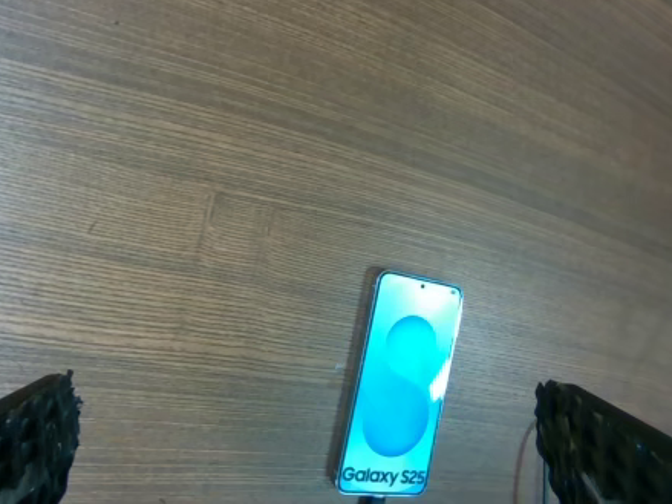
| the phone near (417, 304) left-right relation to gripper | right |
| the phone forward offset from the jaw tips along the approach axis (metres) | 0.21 |
